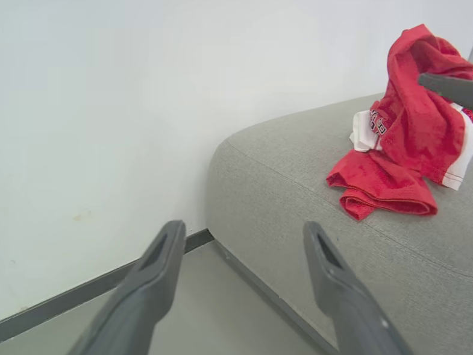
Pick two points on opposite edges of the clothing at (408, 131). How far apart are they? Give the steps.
Physical size: about 16.2 cm
Edge pixels: (368, 110), (468, 163)
Size in the image = sqrt((468 - 368)^2 + (163 - 110)^2) = 113 px
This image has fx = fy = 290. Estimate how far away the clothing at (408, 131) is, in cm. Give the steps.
Depth = focal length * physical size / size in the image = 290 * 16.2 / 113 = 41.6 cm
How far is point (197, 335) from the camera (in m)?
0.60
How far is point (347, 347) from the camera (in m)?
0.09
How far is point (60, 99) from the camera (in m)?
0.44
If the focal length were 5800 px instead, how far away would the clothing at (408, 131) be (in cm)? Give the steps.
Depth = focal length * physical size / size in the image = 5800 * 16.2 / 113 = 831.5 cm
